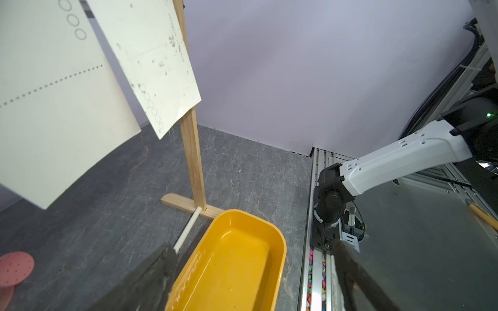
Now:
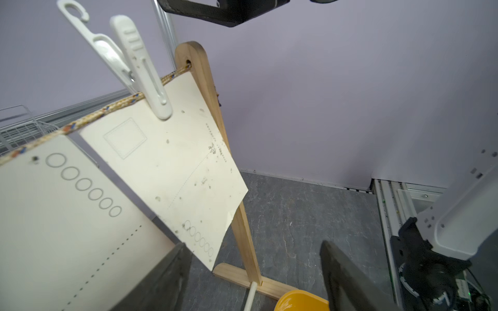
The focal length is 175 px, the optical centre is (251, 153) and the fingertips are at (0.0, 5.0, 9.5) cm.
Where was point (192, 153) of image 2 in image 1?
[153, 33]
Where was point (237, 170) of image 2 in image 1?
[193, 75]
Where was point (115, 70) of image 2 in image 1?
out of view
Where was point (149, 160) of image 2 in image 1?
[116, 12]
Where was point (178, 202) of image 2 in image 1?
[136, 64]
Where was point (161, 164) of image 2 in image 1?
[125, 22]
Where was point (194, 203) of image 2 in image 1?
[151, 75]
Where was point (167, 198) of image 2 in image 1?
[127, 52]
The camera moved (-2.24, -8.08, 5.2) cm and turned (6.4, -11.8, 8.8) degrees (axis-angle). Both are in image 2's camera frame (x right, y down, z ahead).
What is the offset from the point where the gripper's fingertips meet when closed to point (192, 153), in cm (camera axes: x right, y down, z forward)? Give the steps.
Same point in image 1: (153, 33)
Lens distortion: small, but non-square pixels can throw off triangulation
Depth by eye ~ 15.1 cm
Right of the camera = (x - centre x) * depth / focal length = (192 - 251) * 15.1 / 175 = -5.1 cm
Down from the camera = (y - centre y) * depth / focal length = (153 - 153) * 15.1 / 175 = 0.0 cm
From the fingertips = (right, down, depth) - fingertips = (-5.1, 0.0, 15.1) - (0.0, 5.0, 9.5) = (-5.1, -5.0, 5.6) cm
Between the fingers? no
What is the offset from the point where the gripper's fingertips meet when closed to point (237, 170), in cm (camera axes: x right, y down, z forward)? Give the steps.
Same point in image 1: (193, 75)
Lens distortion: small, but non-square pixels can throw off triangulation
Depth by eye ~ 20.6 cm
Right of the camera = (x - centre x) * depth / focal length = (237 - 251) * 20.6 / 175 = -1.6 cm
Down from the camera = (y - centre y) * depth / focal length = (170 - 153) * 20.6 / 175 = 2.0 cm
From the fingertips = (right, down, depth) - fingertips = (-1.6, 2.0, 20.6) - (0.0, 5.0, 9.5) = (-1.6, -3.0, 11.1) cm
Between the fingers? no
